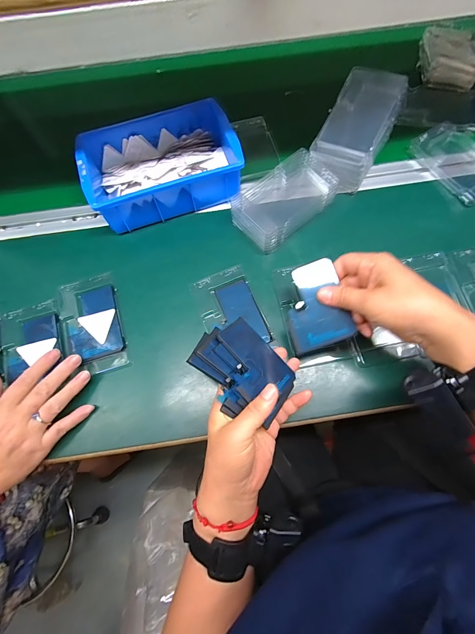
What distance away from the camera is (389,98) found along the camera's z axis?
15.41 inches

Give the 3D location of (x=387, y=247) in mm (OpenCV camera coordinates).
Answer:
(217, -100, 437)

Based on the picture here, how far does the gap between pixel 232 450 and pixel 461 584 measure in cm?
16.6

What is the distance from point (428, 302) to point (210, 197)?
29.0 cm

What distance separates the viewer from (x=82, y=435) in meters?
0.34

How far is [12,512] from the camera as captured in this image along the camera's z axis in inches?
20.01

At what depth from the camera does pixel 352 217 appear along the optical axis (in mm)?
427

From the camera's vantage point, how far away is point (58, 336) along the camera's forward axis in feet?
1.22

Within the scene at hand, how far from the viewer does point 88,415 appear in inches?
13.33

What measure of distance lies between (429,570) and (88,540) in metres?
1.05

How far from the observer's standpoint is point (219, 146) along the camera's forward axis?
429mm

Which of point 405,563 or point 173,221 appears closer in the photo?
point 405,563

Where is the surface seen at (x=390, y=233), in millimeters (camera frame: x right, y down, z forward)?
(221, -121, 436)

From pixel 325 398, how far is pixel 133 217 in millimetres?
329

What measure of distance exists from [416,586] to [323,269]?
10.27 inches

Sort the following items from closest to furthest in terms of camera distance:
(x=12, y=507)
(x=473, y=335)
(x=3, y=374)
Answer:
(x=473, y=335) → (x=3, y=374) → (x=12, y=507)

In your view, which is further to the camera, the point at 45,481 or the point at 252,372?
the point at 45,481

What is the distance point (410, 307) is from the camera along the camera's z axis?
0.862 feet

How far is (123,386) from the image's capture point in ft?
1.17

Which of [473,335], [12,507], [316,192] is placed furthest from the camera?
[12,507]

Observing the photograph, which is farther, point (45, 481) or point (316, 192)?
point (45, 481)

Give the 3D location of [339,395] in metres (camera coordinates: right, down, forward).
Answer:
(0.119, 0.091, 0.351)

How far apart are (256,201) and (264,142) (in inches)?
4.24
